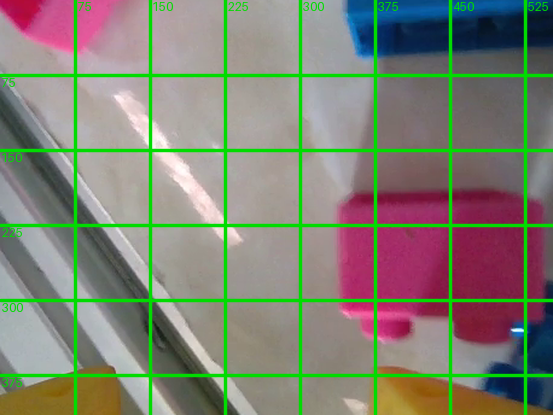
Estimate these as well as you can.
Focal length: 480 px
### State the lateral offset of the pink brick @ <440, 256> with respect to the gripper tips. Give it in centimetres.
3.0 cm to the right

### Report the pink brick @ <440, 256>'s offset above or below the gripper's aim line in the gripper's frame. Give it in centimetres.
3.3 cm up

